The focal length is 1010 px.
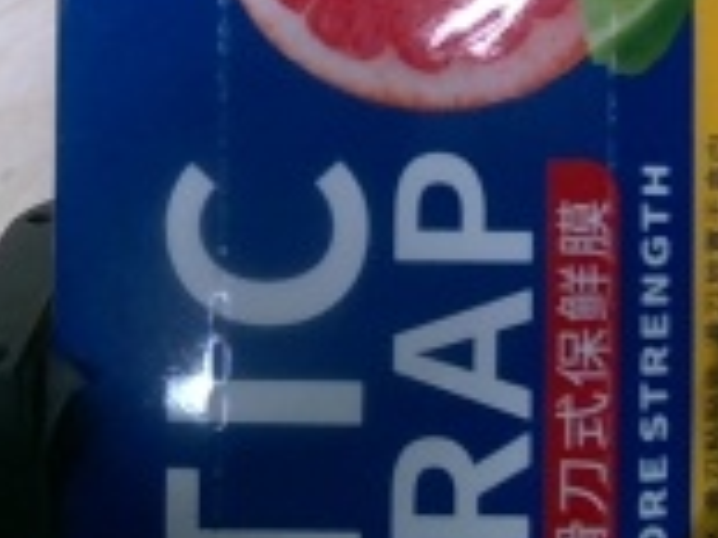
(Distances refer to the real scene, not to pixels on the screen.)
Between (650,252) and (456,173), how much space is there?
0.017 metres

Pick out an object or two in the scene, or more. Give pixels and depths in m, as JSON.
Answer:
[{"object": "box", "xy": [377, 62], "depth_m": 0.078}]

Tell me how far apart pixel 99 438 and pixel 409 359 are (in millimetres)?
25

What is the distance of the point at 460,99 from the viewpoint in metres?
0.079

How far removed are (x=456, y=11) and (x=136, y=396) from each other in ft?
0.128

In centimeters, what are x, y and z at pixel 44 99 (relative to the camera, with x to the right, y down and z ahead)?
(-7.9, -4.2, 24.3)

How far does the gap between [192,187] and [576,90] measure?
0.031 m

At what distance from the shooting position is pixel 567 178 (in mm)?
80

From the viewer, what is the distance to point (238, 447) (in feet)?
0.257

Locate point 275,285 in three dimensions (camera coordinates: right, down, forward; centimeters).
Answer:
(-0.7, 0.1, 7.8)

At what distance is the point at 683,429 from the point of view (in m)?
0.083

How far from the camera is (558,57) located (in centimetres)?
8.0

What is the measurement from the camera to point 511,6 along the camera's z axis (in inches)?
3.10

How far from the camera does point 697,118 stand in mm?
81

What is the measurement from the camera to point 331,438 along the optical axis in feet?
0.259
